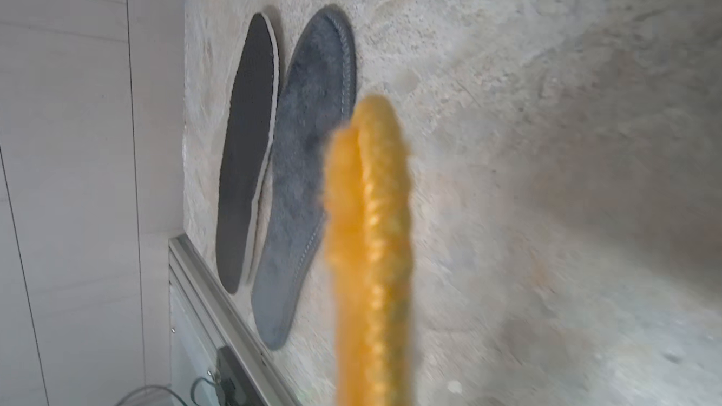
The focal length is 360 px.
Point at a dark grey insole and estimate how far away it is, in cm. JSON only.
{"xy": [318, 98], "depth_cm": 23.3}
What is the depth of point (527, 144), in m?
0.146
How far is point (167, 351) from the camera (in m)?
0.649
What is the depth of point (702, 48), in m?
0.105
